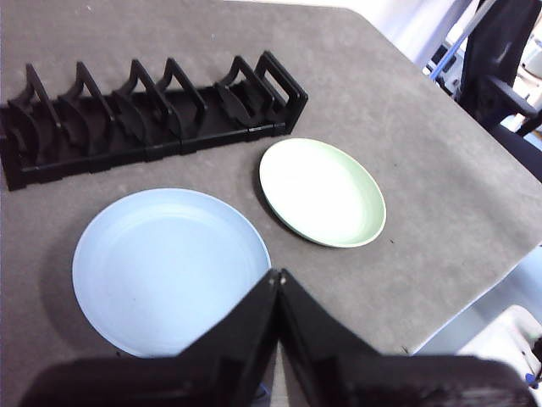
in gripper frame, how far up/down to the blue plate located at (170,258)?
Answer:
Down 0.130 meters
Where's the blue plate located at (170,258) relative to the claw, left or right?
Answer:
Left
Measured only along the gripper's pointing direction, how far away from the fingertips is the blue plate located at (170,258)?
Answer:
0.257 meters
